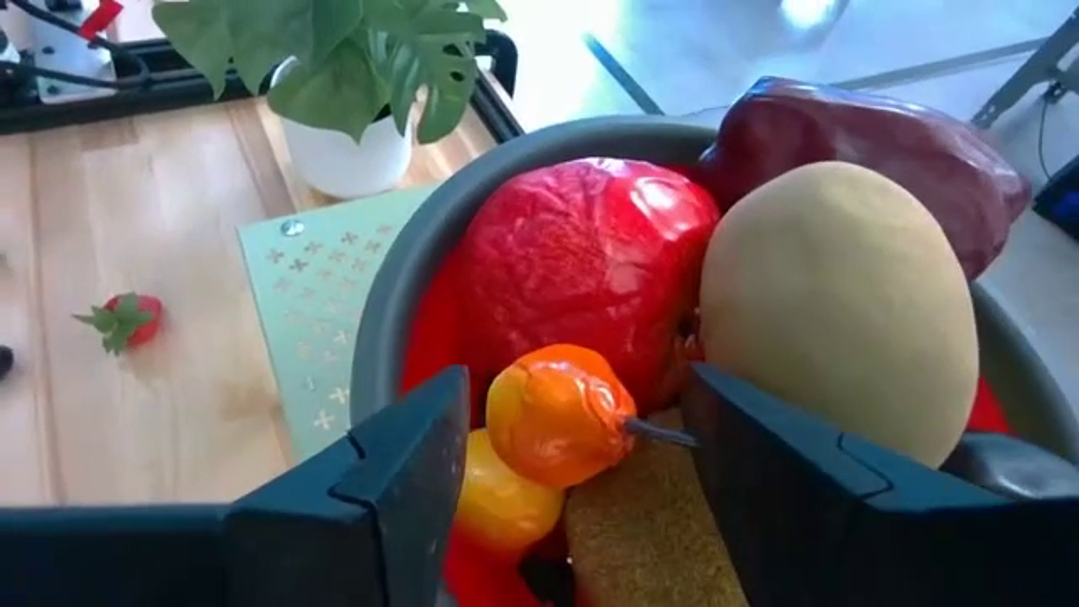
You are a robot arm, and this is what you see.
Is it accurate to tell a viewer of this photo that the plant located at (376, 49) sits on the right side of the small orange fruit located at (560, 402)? no
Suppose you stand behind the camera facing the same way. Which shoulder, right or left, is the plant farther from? right
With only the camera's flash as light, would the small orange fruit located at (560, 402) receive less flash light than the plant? no
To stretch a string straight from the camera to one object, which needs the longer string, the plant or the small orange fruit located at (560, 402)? the plant
